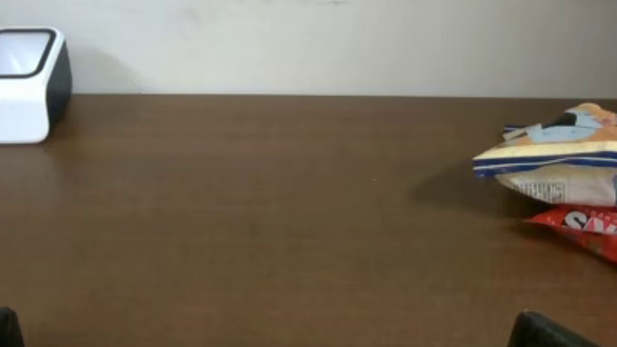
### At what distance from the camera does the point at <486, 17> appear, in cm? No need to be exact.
Roughly 59cm from the viewpoint.

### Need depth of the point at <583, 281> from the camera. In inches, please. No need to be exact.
The depth is 14in.

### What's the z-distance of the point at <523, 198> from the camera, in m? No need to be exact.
It's 0.45m away.

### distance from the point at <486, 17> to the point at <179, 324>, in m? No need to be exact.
It comes to 0.48m.

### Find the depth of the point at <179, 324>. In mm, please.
The point at <179, 324> sits about 310mm away.

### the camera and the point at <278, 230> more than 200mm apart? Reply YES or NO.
YES

